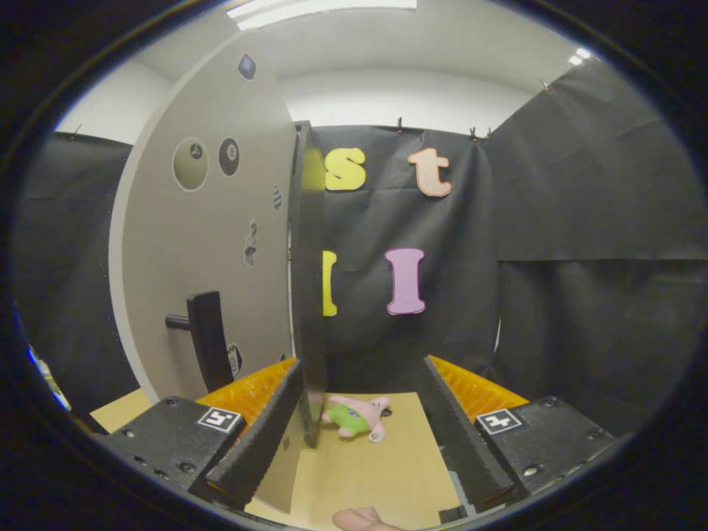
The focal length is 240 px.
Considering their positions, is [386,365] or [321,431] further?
[386,365]

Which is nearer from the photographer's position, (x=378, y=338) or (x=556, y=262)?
(x=556, y=262)

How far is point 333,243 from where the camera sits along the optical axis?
100.4 centimetres

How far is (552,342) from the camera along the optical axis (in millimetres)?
600

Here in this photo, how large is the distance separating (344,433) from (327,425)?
0.114 metres

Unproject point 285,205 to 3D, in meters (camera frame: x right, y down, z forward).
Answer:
(-0.131, -0.131, 0.433)

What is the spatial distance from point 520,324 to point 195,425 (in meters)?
1.064

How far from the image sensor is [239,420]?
0.212 feet

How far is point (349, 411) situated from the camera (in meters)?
0.580

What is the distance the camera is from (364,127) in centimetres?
101.8

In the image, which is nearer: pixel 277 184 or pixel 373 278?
pixel 277 184

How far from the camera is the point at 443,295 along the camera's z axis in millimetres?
980

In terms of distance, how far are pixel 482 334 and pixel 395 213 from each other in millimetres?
741

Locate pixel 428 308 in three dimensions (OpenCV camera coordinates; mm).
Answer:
(316, 209, 981)

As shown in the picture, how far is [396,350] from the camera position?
3.237 ft

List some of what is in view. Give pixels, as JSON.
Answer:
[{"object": "wooden table", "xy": [390, 472]}, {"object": "dark bar handle", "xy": [206, 339]}]

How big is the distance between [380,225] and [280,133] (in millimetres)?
682

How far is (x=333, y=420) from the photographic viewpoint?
57.7 cm
